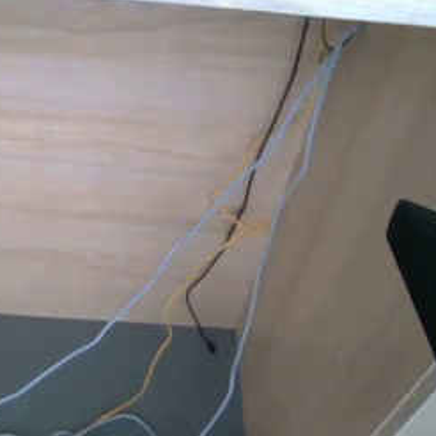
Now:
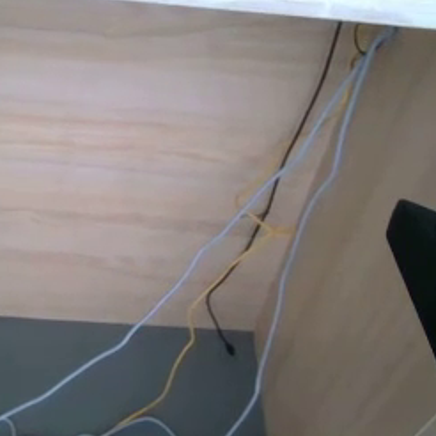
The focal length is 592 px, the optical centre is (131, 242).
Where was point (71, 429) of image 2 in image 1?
[49, 426]
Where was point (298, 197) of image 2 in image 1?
[273, 194]
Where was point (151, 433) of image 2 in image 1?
[129, 430]
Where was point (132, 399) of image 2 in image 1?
[110, 396]
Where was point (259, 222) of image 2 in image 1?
[234, 219]
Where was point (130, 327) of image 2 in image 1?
[105, 323]
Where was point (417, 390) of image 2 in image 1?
[376, 386]
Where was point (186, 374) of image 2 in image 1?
[166, 371]
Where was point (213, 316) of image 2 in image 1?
[193, 313]
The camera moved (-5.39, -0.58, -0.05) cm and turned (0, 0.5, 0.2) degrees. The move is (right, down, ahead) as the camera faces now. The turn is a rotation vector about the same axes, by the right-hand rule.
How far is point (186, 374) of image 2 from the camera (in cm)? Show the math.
Match in image 1: (166, 371)
Lens distortion: small
Without the rotation = (166, 371) rotated by (0, -0.5, -0.2) degrees = (161, 371)
Parallax in x = 161 - 186 = -25 px
Pixels from centre = 161 - 131 = 30 px
Depth = (focal length * move right - pixels from centre * move ahead) / parallax = (592 * (-5.39) - 30 * (-0.05)) / (-25) = (-3190.88 - (-1.5)) / (-25) = -3189.38 / (-25) = 127.6 cm
